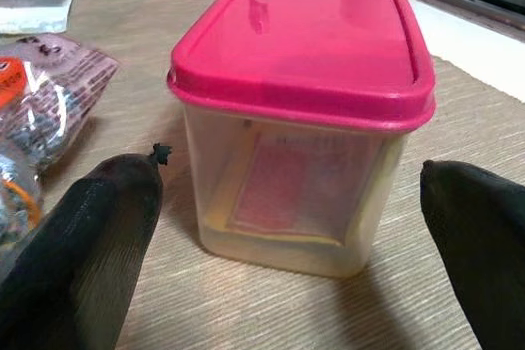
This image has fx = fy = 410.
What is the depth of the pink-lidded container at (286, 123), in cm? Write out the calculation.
True size ≈ 5.2 cm
Edges: (185, 115), (407, 133)
Size in pixels = √((407 − 185)² + (133 − 115)²) = 223 px
Depth = focal length × true size ÷ size in pixels = 410 × 5.2 ÷ 223 = 9.6 cm
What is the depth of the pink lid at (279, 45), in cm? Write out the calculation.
True size ≈ 6.3 cm
Edges: (185, 35), (431, 63)
Size in pixels = √((431 − 185)² + (63 − 35)²) = 248 px
Depth = focal length × true size ÷ size in pixels = 410 × 6.3 ÷ 248 = 10.4 cm
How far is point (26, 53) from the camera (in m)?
0.144
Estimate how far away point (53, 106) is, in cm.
13.6
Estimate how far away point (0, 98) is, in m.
0.126
